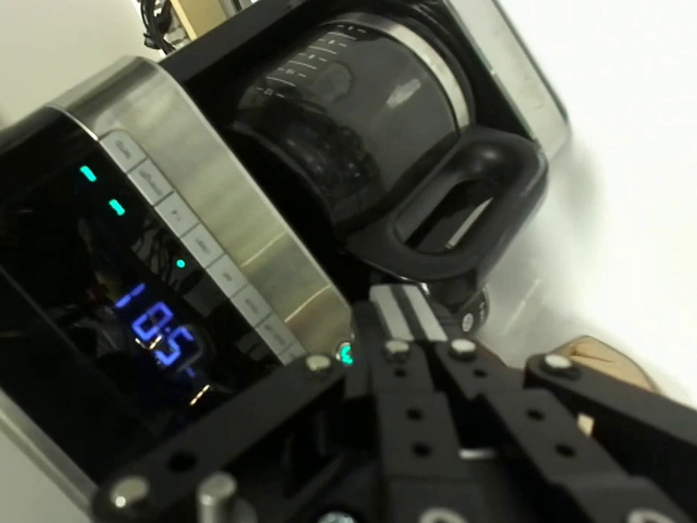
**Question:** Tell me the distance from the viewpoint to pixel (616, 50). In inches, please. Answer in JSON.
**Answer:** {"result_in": 12.4}

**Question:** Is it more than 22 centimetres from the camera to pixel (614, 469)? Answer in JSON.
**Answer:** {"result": false}

